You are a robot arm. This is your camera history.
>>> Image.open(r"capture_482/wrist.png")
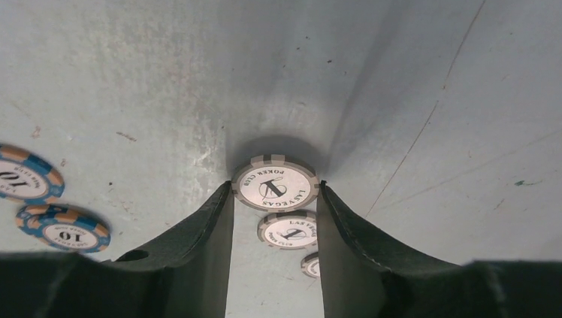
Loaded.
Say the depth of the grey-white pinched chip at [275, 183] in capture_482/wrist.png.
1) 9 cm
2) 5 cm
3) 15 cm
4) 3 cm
3

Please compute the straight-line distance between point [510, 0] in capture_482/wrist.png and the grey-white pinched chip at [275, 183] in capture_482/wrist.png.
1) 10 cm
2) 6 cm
1

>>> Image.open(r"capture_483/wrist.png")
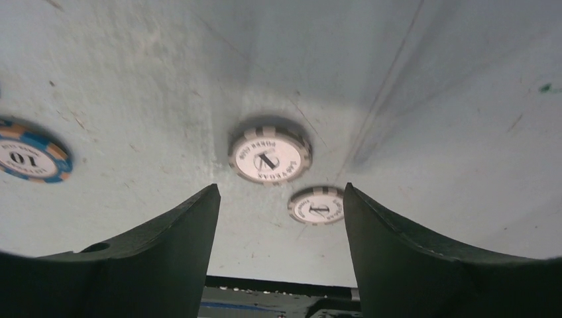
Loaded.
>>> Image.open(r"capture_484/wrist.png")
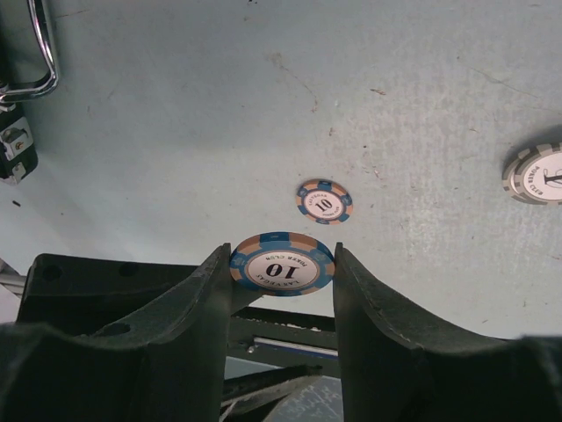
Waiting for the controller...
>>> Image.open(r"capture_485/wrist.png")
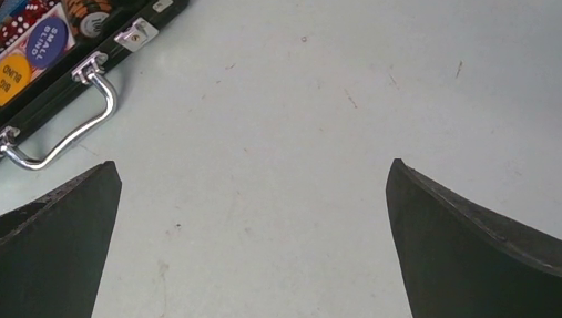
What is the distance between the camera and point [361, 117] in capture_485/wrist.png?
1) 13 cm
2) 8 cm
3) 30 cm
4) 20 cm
3

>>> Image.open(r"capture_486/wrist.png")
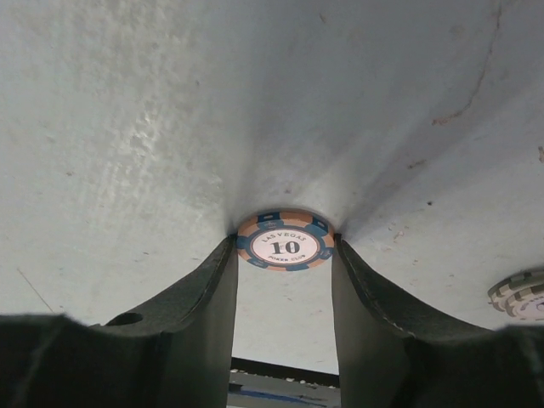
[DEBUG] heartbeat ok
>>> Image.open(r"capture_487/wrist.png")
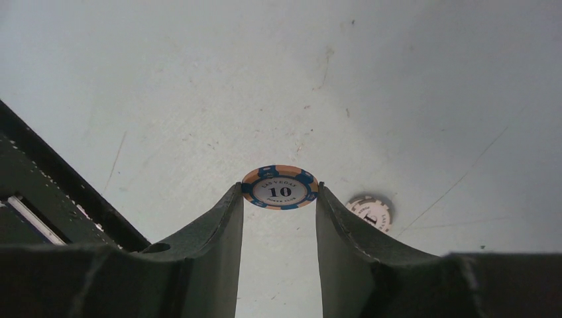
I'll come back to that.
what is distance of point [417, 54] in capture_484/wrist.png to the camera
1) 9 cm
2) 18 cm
2

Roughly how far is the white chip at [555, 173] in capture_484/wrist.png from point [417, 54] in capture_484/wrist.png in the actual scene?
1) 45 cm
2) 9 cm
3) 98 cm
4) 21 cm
2

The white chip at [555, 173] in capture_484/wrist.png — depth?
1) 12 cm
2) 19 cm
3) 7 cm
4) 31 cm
2

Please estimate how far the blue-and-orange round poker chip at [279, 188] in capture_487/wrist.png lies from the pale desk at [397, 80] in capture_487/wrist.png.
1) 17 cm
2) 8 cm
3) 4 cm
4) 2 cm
1

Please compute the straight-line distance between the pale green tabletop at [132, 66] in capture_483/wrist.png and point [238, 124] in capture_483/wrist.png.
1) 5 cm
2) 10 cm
1

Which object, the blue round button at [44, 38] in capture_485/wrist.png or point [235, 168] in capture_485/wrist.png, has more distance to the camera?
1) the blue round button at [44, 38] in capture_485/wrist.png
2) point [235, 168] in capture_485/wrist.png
1

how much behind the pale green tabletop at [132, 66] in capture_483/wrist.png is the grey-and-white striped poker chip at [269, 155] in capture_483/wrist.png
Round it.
3 cm.

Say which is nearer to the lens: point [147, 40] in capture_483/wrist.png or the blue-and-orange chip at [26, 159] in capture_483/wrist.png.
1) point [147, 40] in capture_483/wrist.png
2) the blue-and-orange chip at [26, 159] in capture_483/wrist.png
1

